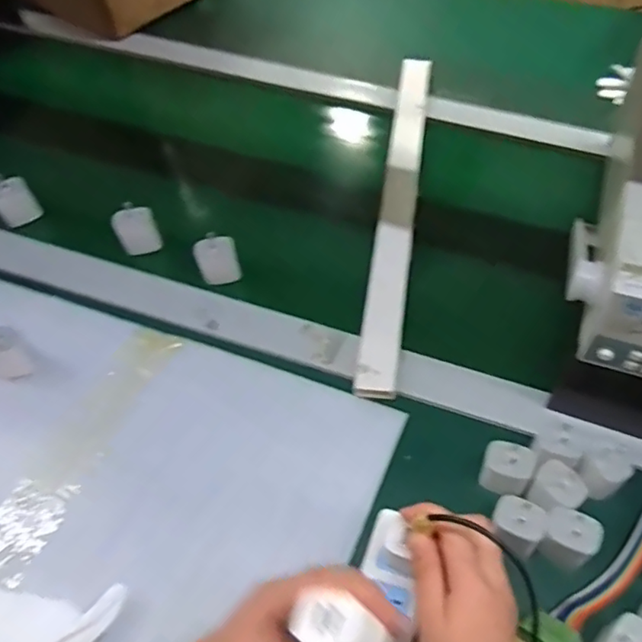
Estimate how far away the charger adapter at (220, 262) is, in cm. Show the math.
Opposite edges: (209, 232), (223, 285)
True span ≈ 6.2 cm
Span in the image = √((223 - 209)² + (285 - 232)²) = 55 px
Focal length ≈ 580 px
Distance = focal length · true span / span in the image = 580 · 6.2 / 55 = 65.4 cm
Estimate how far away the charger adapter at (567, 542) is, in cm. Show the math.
Opposite edges: (580, 512), (563, 570)
True span ≈ 4.9 cm
Span in the image = √((580 - 563)² + (570 - 512)²) = 60 px
Distance = focal length · true span / span in the image = 580 · 4.9 / 60 = 47.4 cm
